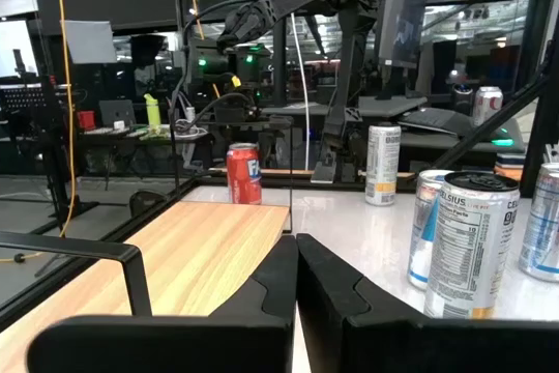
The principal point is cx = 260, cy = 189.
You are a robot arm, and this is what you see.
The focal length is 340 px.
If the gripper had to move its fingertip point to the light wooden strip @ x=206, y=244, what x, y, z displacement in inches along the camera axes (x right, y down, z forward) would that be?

(-3.1, 2.0, 12.6)

